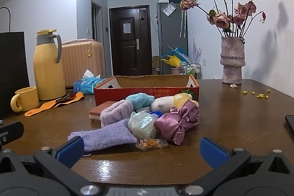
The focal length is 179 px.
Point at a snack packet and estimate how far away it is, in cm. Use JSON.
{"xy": [150, 143], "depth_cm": 33.0}
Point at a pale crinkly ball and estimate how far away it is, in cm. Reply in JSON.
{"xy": [142, 124], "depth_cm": 34.3}
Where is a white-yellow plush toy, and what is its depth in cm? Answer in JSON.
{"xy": [171, 101], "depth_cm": 47.1}
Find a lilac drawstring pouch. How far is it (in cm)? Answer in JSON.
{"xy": [106, 136], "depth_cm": 32.9}
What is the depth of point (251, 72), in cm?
94.8
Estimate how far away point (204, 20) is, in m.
1.934
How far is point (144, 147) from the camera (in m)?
0.326
